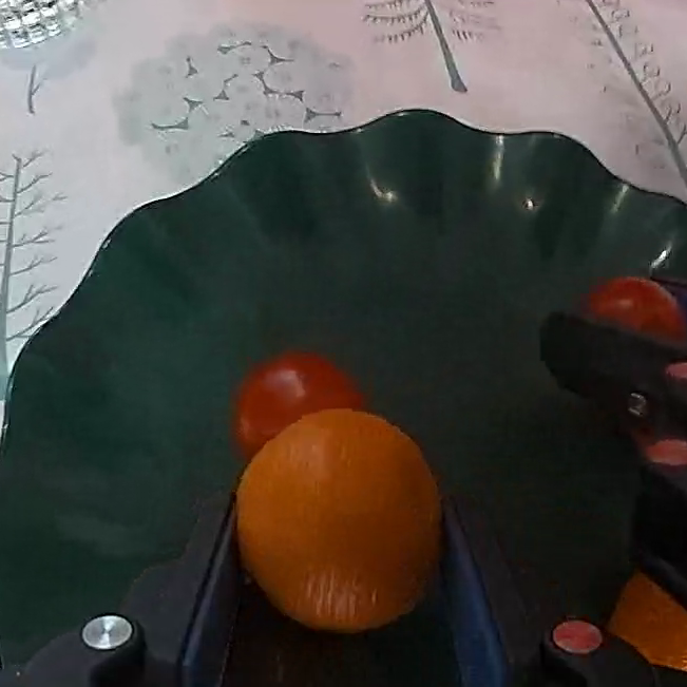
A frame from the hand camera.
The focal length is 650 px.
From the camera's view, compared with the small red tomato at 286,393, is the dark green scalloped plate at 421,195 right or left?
right
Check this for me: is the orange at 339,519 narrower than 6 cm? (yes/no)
Yes
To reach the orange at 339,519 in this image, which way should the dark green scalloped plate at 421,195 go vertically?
down
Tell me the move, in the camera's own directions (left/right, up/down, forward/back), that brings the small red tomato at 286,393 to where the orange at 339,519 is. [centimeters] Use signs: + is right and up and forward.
[1.1, -1.6, -5.3]
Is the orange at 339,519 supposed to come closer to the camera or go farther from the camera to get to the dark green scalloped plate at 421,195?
farther
